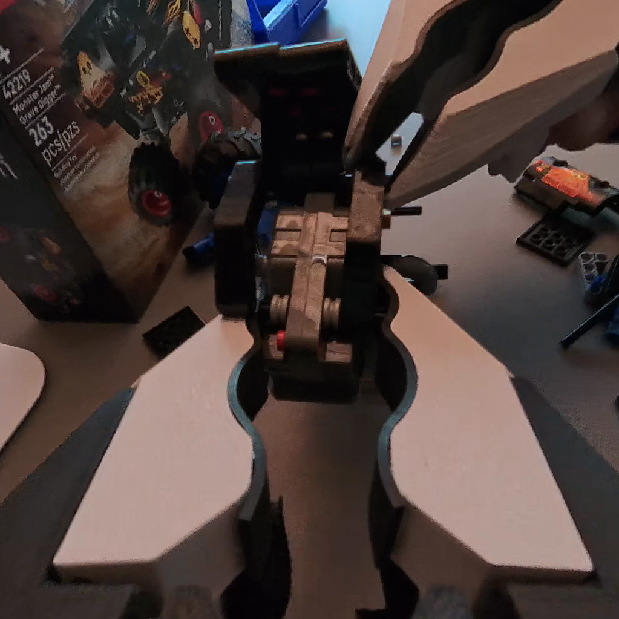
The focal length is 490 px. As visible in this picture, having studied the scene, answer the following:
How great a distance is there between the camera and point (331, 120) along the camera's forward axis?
125mm

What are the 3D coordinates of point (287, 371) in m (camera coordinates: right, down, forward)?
(-0.005, 0.015, 0.117)

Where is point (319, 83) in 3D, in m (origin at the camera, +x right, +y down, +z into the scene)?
(0.002, -0.053, 0.118)

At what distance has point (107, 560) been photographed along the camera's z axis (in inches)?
2.46

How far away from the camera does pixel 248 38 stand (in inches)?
15.62

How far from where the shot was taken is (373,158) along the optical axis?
129mm

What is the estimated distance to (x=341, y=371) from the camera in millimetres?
115

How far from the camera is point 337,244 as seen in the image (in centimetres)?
11.7

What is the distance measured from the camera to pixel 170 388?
0.092 meters

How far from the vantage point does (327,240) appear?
11.8 cm

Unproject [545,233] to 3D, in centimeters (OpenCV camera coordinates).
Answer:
(14.0, -4.4, 28.9)

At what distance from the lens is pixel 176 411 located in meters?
0.087
